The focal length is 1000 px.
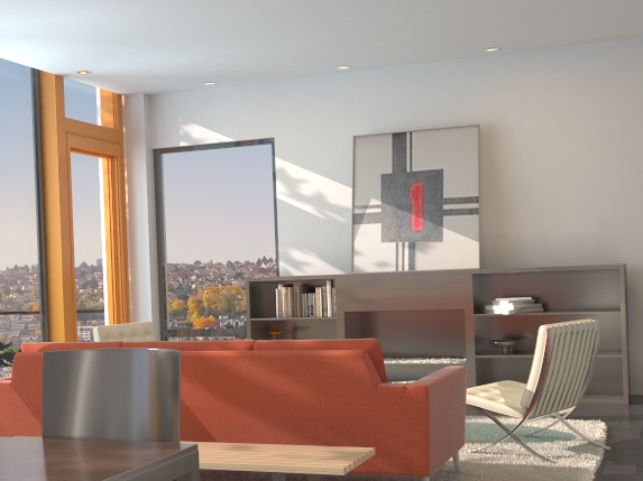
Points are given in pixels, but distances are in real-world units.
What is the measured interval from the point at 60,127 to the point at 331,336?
130 inches

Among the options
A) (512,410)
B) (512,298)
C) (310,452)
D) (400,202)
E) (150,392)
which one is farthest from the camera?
(400,202)

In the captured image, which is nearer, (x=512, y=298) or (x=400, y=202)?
(x=512, y=298)

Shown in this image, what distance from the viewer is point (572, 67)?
9.22 m

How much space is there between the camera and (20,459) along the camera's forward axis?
8.46 ft

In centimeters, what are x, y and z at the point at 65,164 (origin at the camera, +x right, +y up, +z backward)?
(-244, 73, -939)

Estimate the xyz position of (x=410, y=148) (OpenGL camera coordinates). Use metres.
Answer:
(0.83, 0.86, -9.51)

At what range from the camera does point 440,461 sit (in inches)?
196

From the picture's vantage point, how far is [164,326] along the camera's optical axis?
1053cm

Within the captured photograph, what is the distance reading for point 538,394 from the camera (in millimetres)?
5836

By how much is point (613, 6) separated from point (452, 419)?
4111mm

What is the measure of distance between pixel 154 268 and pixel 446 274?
3.31m

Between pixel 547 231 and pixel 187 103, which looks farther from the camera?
pixel 187 103

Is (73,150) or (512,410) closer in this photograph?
(512,410)

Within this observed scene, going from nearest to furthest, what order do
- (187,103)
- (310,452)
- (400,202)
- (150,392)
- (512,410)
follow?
(150,392) → (310,452) → (512,410) → (400,202) → (187,103)

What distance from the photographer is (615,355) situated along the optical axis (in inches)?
330

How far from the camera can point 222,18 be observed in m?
7.62

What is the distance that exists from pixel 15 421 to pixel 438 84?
5.61 meters

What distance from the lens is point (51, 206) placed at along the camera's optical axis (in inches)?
365

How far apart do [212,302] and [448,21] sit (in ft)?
12.9

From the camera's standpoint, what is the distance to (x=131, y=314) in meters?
10.5

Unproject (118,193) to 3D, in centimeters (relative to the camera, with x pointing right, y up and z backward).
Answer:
(-213, 50, -1035)

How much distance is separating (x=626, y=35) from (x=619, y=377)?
117 inches
